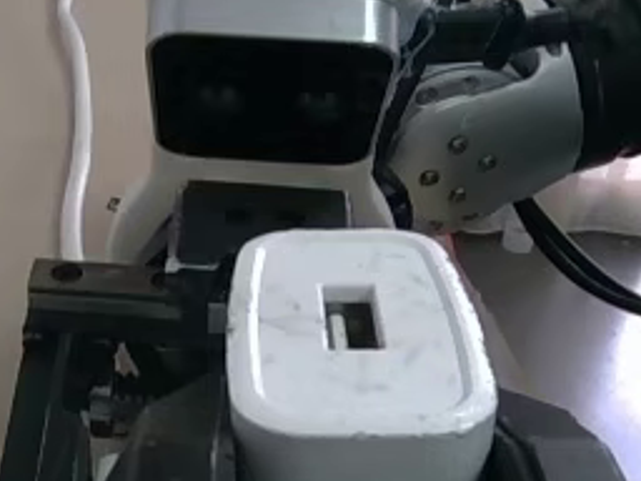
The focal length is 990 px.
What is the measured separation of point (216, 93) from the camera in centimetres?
17.7

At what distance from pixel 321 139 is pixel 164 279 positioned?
0.136 feet

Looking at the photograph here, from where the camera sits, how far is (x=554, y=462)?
0.08 meters

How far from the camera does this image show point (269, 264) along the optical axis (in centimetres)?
10.1

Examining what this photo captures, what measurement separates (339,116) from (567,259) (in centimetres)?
18.8

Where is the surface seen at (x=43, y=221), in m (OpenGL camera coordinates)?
(-0.096, 0.006, -0.340)

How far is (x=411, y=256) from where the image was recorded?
0.10 metres

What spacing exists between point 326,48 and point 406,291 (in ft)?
0.25

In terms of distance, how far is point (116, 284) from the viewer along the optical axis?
193 millimetres

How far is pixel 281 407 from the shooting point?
80mm

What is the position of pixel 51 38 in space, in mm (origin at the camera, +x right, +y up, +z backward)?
(-140, 104, -516)

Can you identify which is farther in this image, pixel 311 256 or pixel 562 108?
pixel 562 108

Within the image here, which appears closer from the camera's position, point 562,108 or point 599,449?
point 599,449

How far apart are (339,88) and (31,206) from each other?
0.668 feet

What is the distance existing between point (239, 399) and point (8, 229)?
270 millimetres

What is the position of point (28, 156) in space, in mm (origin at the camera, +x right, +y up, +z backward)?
(-114, 33, -385)

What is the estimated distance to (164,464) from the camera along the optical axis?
7.7cm

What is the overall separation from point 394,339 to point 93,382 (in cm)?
11.3

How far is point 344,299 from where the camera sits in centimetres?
9.8

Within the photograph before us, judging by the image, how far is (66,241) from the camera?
32.3cm
